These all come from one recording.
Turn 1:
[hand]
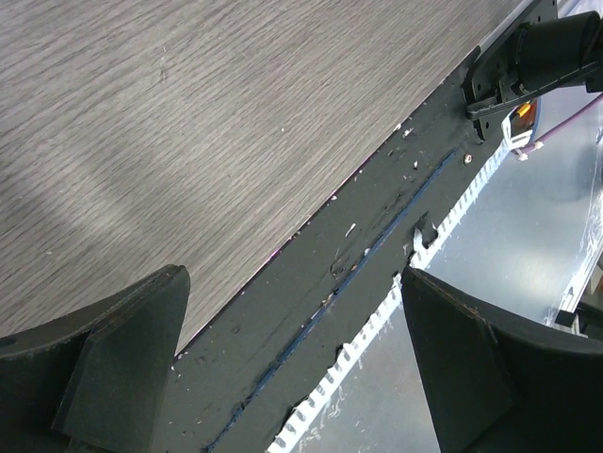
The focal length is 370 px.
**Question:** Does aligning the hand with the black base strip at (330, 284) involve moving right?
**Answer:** yes

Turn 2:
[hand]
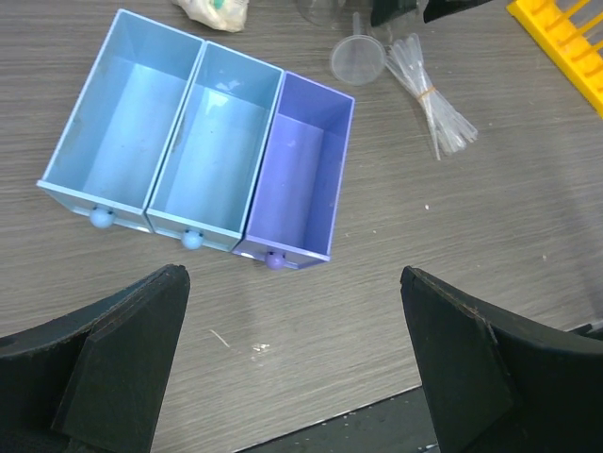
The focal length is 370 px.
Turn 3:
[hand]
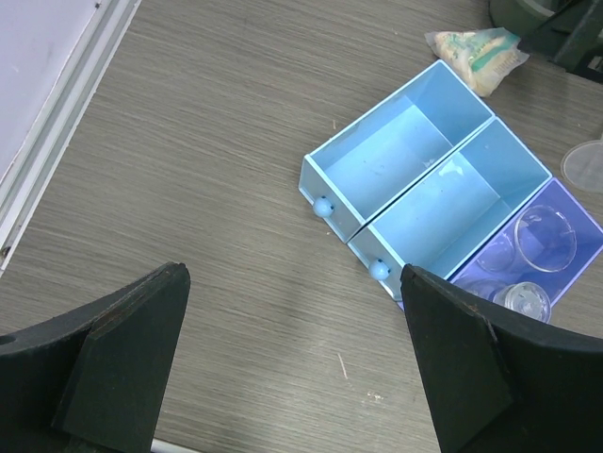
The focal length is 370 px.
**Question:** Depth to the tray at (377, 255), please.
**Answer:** ~31.8 centimetres

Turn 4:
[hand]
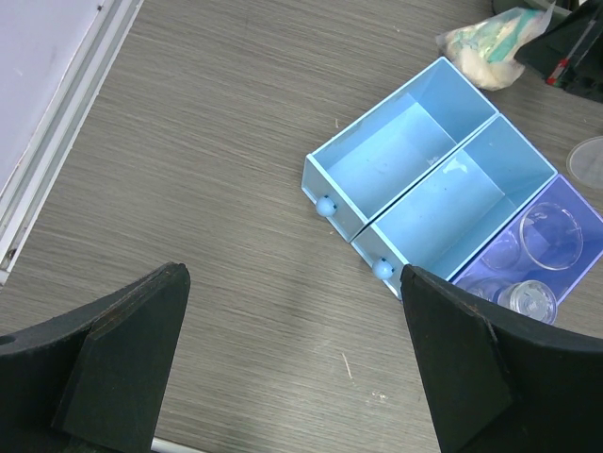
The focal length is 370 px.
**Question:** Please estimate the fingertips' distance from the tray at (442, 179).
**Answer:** ~28.9 centimetres

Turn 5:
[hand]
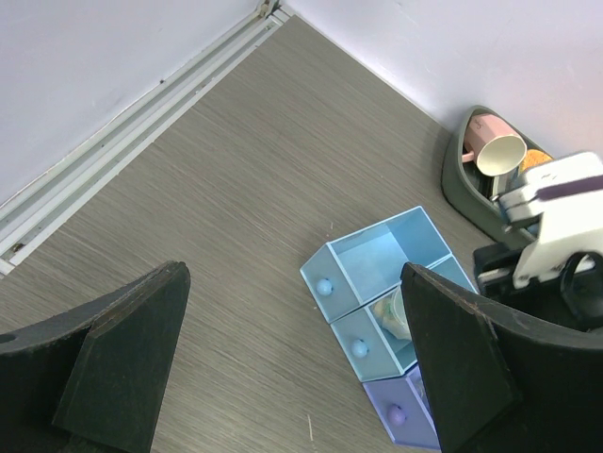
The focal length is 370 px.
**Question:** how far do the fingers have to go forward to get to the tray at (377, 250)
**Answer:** ~21.7 centimetres

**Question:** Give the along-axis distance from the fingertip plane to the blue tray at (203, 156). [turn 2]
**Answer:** ~21.5 centimetres

